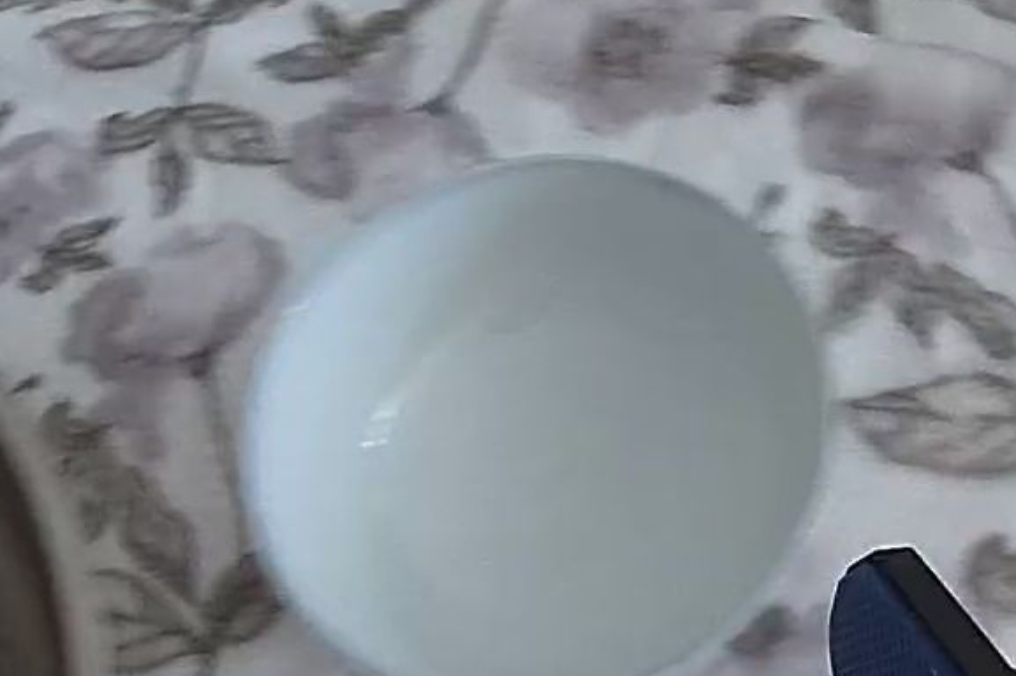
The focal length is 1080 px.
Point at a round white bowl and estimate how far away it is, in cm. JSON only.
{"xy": [532, 418], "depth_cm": 23.5}
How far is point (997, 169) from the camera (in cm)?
24.7
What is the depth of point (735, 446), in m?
0.208
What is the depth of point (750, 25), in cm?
28.6
